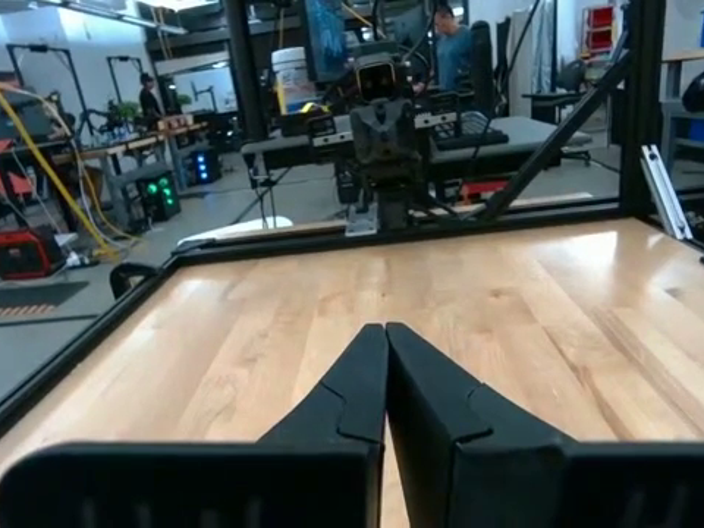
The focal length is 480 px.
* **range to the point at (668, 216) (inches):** 25.3
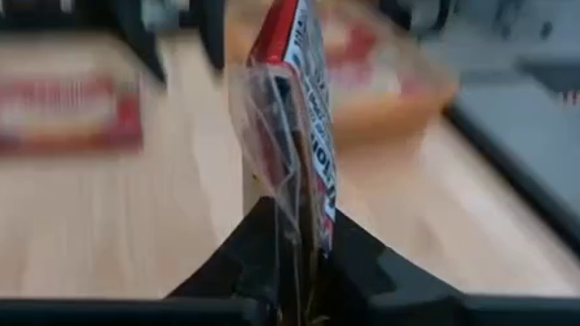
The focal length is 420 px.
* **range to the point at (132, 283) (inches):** 11.1
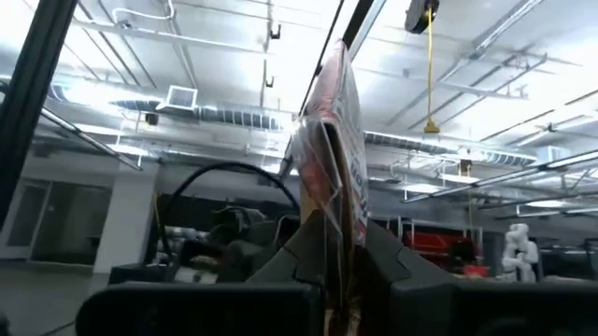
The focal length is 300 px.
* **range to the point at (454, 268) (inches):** 151.3
